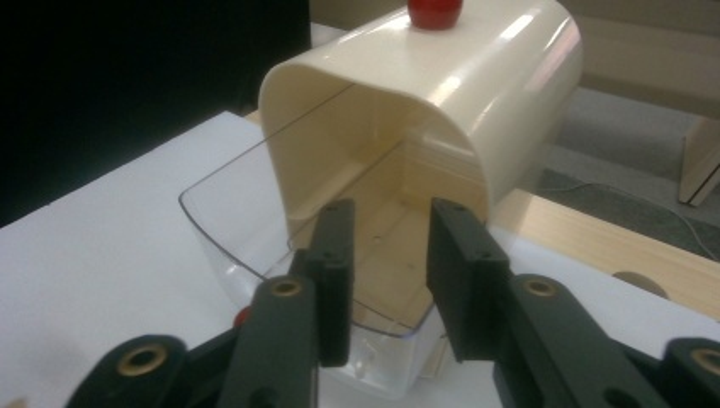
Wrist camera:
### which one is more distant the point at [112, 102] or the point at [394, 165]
point at [112, 102]

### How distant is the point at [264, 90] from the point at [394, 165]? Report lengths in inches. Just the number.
6.9

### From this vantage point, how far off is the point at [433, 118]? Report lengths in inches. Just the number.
12.3

